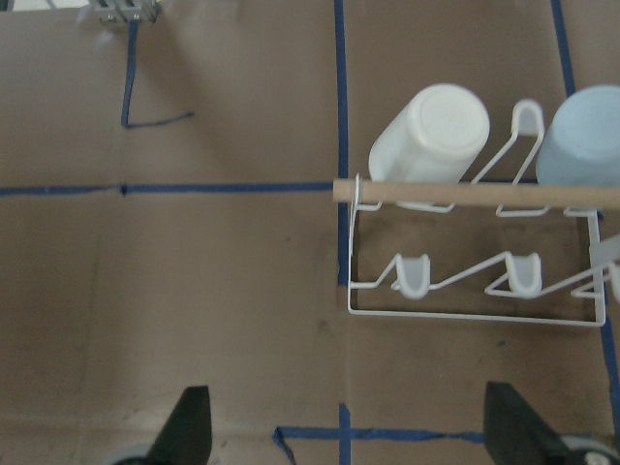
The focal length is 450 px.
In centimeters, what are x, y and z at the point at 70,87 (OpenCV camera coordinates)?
(-27.7, -16.6, 51.6)

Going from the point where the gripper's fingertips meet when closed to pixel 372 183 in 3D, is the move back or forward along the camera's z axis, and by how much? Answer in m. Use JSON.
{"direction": "forward", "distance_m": 0.113}

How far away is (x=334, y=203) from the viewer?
18.04 inches

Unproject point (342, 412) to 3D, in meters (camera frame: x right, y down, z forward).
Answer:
(0.028, 0.164, 0.412)

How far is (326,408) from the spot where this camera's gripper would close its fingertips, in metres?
0.274

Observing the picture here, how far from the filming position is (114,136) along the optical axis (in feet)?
1.628

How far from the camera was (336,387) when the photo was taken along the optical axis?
418mm

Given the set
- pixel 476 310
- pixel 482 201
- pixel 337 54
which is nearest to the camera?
pixel 482 201

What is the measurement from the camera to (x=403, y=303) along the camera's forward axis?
429 mm

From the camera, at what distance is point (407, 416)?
1.335 feet

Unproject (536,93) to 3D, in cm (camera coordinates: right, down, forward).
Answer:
(23.3, -14.5, 46.7)

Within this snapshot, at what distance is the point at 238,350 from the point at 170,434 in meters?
0.324

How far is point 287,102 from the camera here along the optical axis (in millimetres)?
489

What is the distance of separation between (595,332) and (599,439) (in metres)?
0.092

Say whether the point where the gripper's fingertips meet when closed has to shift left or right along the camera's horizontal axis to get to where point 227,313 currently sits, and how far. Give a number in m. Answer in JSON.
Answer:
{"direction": "left", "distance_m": 0.095}

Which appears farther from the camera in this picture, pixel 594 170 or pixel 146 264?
pixel 146 264

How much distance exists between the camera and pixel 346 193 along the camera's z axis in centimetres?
27.4

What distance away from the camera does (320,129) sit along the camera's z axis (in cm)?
47.8

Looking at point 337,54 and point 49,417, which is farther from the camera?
point 337,54

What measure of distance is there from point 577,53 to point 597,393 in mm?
342

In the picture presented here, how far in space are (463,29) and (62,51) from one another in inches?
18.13

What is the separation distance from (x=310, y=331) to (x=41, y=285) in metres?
0.282

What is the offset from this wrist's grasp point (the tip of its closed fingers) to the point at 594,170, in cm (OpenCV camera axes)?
(17.6, -9.9, 13.9)

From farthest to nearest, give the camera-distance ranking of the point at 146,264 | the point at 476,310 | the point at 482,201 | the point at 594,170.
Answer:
1. the point at 146,264
2. the point at 476,310
3. the point at 594,170
4. the point at 482,201

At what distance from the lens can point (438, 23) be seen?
0.495 metres

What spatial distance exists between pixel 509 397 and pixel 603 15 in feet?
1.694

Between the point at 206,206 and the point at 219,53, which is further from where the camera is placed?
the point at 219,53
